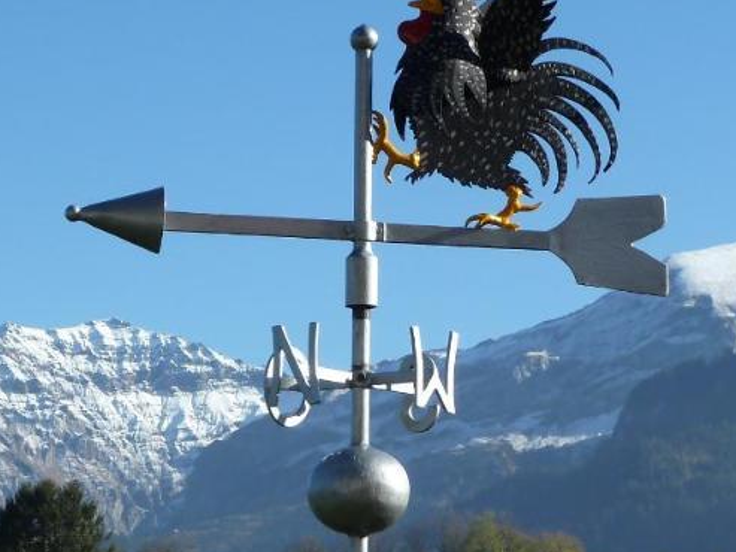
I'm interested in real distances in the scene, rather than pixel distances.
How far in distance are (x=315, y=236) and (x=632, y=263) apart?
36.4 inches

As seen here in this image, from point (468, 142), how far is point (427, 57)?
0.92ft

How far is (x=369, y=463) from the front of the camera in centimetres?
522

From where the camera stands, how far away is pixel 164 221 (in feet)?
18.1

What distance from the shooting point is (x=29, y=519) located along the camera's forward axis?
233ft

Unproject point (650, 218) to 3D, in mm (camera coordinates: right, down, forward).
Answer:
(806, -162, 5888)

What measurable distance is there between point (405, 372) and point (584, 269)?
2.28ft

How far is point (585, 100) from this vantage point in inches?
239

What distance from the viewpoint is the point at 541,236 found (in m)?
5.80

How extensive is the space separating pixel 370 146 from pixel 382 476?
0.98 meters

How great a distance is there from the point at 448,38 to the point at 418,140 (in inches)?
11.8

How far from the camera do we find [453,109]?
18.9ft

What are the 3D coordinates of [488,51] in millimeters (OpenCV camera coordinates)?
(343, -643, 5882)

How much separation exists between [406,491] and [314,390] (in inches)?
14.1

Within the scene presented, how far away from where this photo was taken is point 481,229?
5.72 metres

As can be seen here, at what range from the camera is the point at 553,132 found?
19.8ft

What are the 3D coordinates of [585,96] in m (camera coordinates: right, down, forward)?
(0.64, -0.53, 6.08)

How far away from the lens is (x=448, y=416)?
18.4ft
